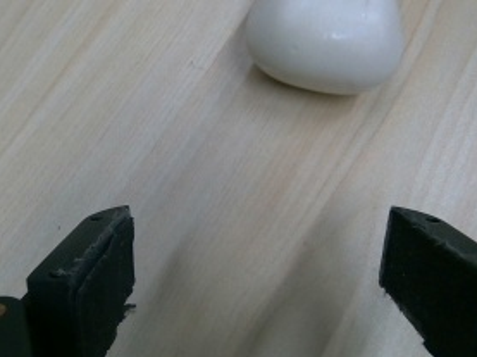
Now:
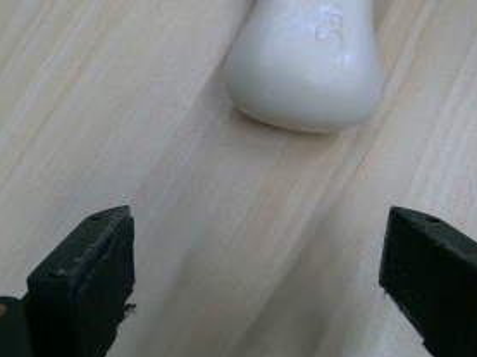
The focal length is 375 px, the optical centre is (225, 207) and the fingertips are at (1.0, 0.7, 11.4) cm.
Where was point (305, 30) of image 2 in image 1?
out of view
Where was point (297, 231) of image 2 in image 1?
[311, 195]
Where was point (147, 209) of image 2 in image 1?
[160, 166]
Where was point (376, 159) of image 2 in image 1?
[393, 125]
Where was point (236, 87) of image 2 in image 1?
[258, 42]
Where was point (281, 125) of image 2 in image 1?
[300, 84]
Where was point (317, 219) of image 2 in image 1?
[333, 182]
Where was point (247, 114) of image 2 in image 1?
[266, 73]
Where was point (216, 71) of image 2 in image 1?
[235, 34]
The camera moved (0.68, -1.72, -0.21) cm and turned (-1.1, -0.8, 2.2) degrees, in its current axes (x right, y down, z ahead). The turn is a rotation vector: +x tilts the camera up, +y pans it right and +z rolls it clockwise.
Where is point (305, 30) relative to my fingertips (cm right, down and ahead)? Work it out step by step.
Same point in image 1: out of view, so can't triangulate
Depth by eye: about 11.4 cm
Right of the camera = (x - centre x) * depth / focal length = (305 - 225) * 11.4 / 375 = 2.4 cm
Down from the camera = (y - centre y) * depth / focal length = (30 - 207) * 11.4 / 375 = -5.4 cm
From the fingertips = (right, down, depth) - fingertips = (2.4, -5.4, 11.4) - (1.0, 0.7, 11.4) = (1.4, -6.1, 0.0) cm
Would the fingertips close on that exact spot? no
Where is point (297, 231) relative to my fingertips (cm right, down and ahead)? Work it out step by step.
Same point in image 1: (311, 195)
Lens distortion: small
Without the rotation = (311, 195) rotated by (1.1, 0.8, -2.2) degrees = (316, 184)
Parallax in y = 184 - 231 = -47 px
Pixels from centre = 184 - 207 = -23 px
Depth = (focal length * move down - pixels from centre * move ahead) / parallax = (375 * (-1.72) - (-23) * (-0.21)) / (-47) = (-645 - 4.83) / (-47) = -649.83 / (-47) = 13.8 cm
Right of the camera = (x - centre x) * depth / focal length = (297 - 225) * 13.8 / 375 = 2.6 cm
Down from the camera = (y - centre y) * depth / focal length = (231 - 207) * 13.8 / 375 = 0.9 cm
From the fingertips = (right, down, depth) - fingertips = (2.6, 0.9, 13.8) - (1.0, 0.7, 11.4) = (1.6, 0.2, 2.4) cm
Would the fingertips close on that exact spot? no
